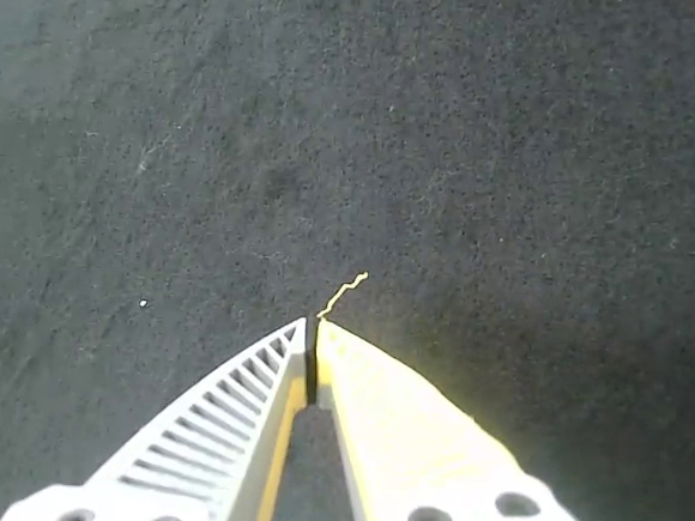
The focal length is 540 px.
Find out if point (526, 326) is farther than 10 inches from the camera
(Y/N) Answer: N
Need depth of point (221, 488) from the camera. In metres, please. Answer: 0.082 metres
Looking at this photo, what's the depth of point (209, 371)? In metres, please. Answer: 0.175 metres
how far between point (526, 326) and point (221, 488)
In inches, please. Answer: 3.8 inches
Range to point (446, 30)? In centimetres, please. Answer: 17.7 centimetres
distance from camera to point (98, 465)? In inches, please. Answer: 7.1 inches
